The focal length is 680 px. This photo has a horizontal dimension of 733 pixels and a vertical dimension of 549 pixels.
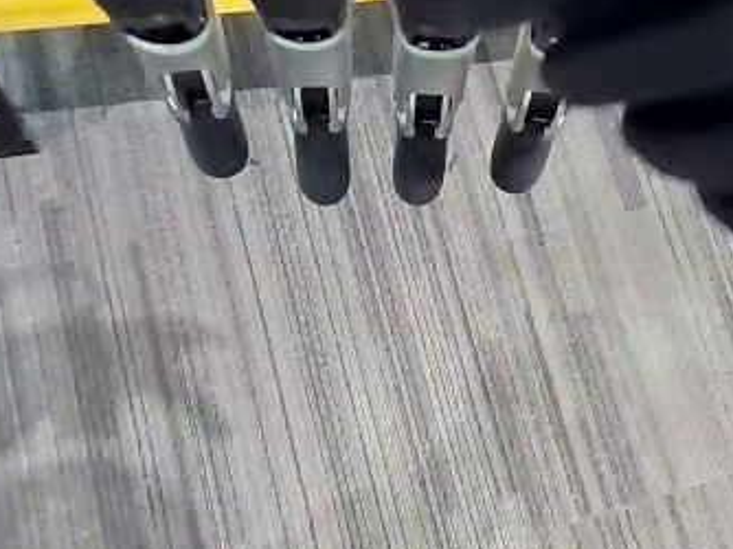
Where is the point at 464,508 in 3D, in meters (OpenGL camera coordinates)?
(0.088, -0.210, -0.595)

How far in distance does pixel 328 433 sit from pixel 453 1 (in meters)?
0.544

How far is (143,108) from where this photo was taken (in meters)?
0.645

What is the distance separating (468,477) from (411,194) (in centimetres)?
46.5

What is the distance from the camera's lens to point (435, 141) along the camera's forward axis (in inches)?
6.53

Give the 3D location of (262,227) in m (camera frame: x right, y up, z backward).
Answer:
(-0.095, 0.042, -0.634)

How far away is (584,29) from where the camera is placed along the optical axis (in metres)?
0.070

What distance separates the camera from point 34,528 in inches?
20.62

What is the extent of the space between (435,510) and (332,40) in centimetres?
53.5

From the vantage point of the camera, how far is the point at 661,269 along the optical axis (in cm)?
70.2

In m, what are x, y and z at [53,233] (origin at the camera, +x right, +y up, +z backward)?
(-0.268, 0.033, -0.595)

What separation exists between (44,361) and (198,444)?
0.468ft

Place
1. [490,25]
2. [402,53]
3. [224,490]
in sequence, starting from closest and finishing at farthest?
[490,25]
[402,53]
[224,490]

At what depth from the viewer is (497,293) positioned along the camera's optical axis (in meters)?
0.661

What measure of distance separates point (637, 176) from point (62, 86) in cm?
56.7

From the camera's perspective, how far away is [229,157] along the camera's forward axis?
166 millimetres

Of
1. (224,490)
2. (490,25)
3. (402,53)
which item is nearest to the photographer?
(490,25)

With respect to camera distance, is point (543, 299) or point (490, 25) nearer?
point (490, 25)

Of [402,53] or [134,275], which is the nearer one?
[402,53]

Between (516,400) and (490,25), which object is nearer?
(490,25)

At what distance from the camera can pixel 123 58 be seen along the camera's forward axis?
653 mm

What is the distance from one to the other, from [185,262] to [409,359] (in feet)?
0.720

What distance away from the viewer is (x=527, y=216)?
69.1 cm
